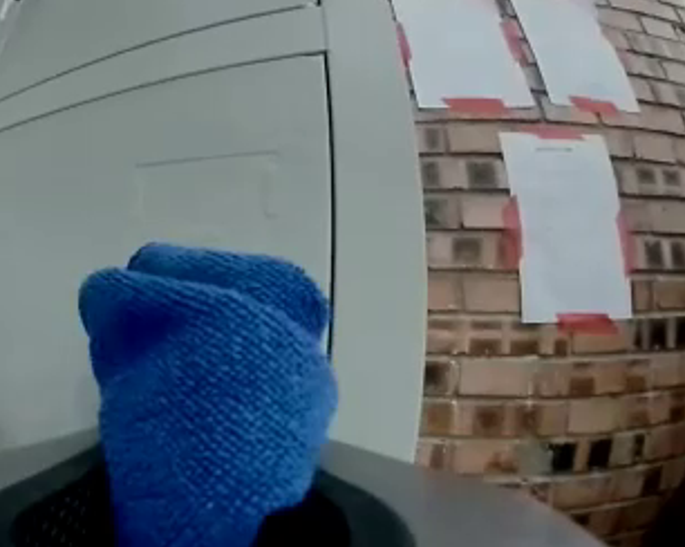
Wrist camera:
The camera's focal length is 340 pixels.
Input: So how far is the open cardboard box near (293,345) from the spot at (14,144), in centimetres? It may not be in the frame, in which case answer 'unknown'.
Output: unknown
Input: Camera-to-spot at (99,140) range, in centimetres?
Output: 12.9 centimeters
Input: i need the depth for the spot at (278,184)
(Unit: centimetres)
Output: 12.4 centimeters
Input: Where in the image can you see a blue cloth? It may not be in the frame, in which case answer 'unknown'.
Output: (209,431)
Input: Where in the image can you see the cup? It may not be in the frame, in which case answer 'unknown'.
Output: unknown
